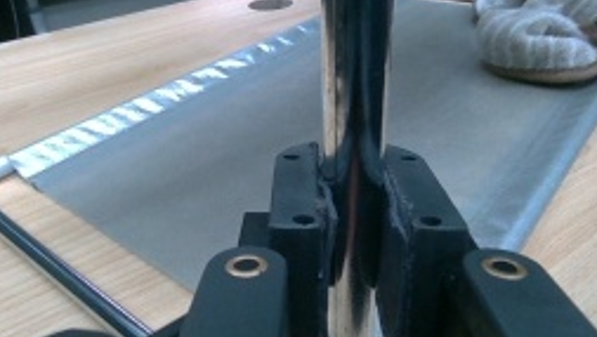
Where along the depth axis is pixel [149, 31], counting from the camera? ~51 centimeters.
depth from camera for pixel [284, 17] ~52 centimeters.
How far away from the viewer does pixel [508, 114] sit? ~33 centimeters.
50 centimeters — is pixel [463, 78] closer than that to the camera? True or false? True.
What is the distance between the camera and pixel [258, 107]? ~35 centimeters.
